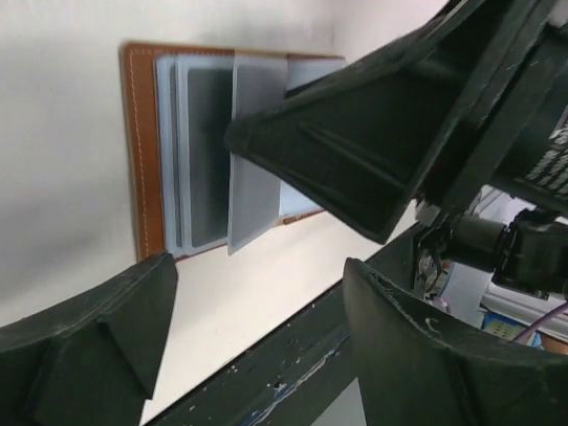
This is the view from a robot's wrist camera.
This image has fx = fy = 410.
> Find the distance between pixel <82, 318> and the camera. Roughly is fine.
Pixel <82, 318> sits about 3 inches away.
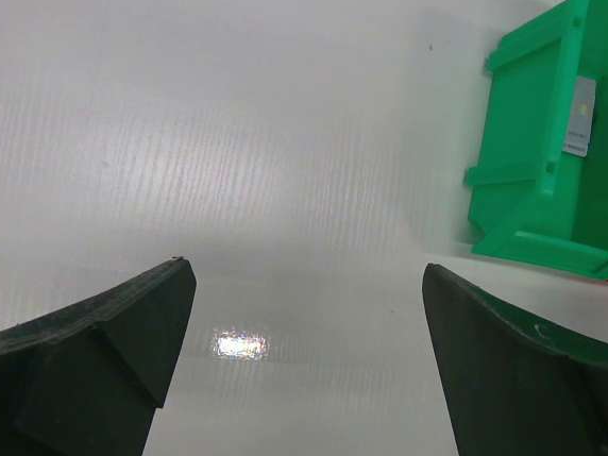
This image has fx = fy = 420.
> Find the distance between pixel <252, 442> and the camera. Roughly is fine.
Pixel <252, 442> sits about 11 inches away.
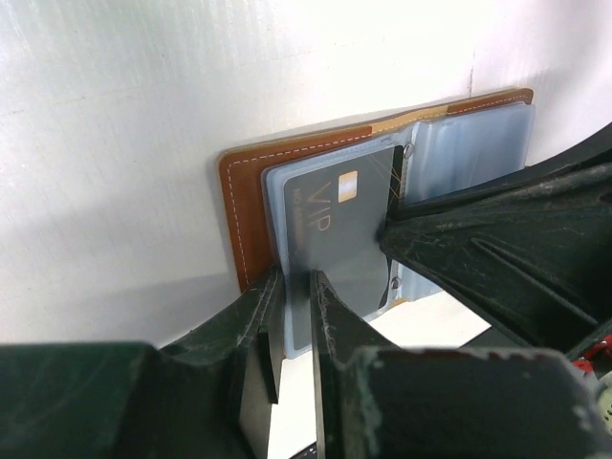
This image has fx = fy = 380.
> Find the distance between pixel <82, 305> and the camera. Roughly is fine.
Pixel <82, 305> sits about 5 inches away.
